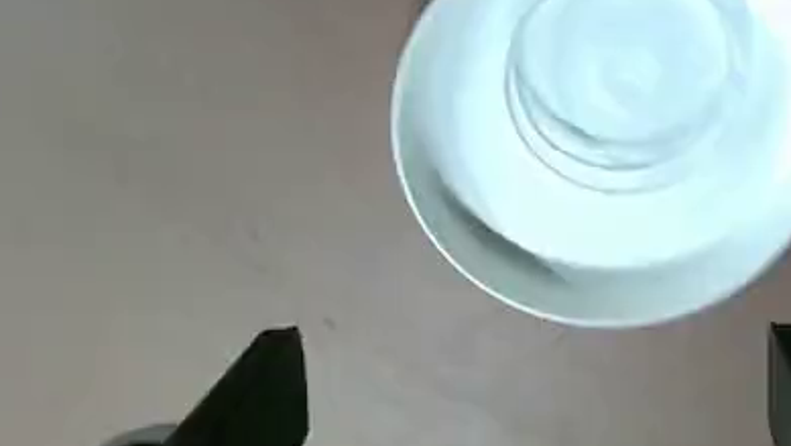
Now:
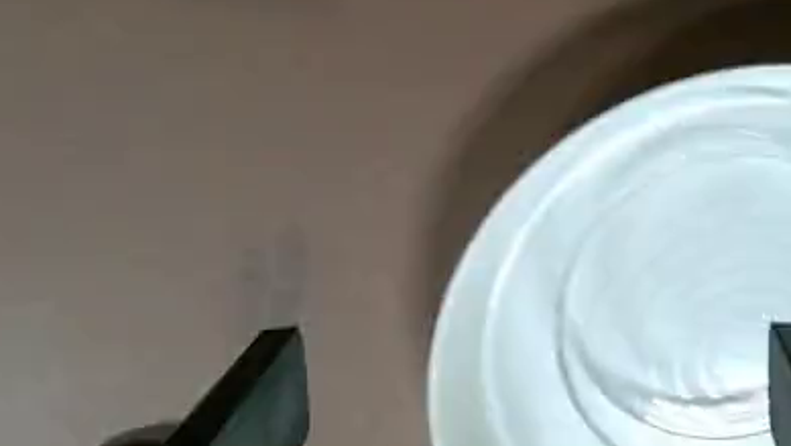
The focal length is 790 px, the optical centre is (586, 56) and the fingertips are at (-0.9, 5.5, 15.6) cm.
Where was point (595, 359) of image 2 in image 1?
[526, 69]
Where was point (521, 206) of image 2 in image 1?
out of view
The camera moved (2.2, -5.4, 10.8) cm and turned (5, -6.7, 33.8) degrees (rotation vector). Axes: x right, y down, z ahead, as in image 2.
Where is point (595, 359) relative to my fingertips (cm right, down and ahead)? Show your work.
Match in image 1: (526, 69)
Lens distortion: small
Without the rotation = (526, 69) rotated by (-5, 6.7, -33.8) degrees = (651, 139)
Parallax in y = 139 - 359 = -220 px
Pixels from centre = 139 - 56 = 83 px
Depth = (focal length * move down - pixels from centre * move ahead) / parallax = (790 * (-5.4) - 83 * 10.8) / (-220) = (-4266 - 896.4) / (-220) = -5162.4 / (-220) = 23.5 cm
Right of the camera = (x - centre x) * depth / focal length = (595 - 586) * 23.5 / 790 = 0.3 cm
Down from the camera = (y - centre y) * depth / focal length = (359 - 56) * 23.5 / 790 = 9.0 cm
From the fingertips = (right, down, depth) - fingertips = (0.3, 9.0, 23.5) - (-0.9, 5.5, 15.6) = (1.2, 3.5, 7.9) cm
Would closing now pinch that exact spot? no
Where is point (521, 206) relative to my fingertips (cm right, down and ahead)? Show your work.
Match in image 1: out of view, so can't triangulate
Depth ~ 21.5 cm
Right of the camera = (x - centre x) * depth / focal length = (521 - 586) * 21.5 / 790 = -1.8 cm
Down from the camera = (y - centre y) * depth / focal length = (206 - 56) * 21.5 / 790 = 4.1 cm
From the fingertips = (right, down, depth) - fingertips = (-1.8, 4.1, 21.5) - (-0.9, 5.5, 15.6) = (-0.9, -1.4, 5.9) cm
Would closing now pinch that exact spot? no
